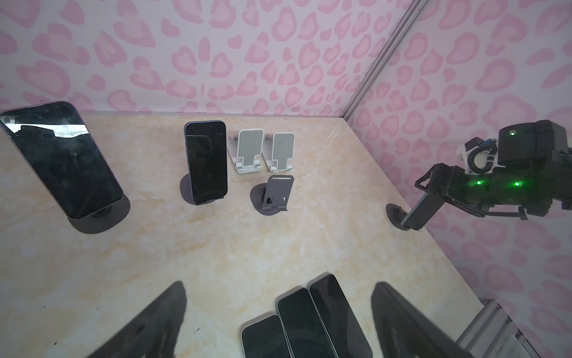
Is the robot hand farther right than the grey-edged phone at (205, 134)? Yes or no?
Yes
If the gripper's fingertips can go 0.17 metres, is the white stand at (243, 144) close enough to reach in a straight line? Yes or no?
No
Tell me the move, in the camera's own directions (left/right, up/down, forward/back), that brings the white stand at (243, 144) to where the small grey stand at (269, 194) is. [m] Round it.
Right by 0.06 metres / down by 0.11 metres / back by 0.04 metres
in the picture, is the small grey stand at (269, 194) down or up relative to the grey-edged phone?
Down
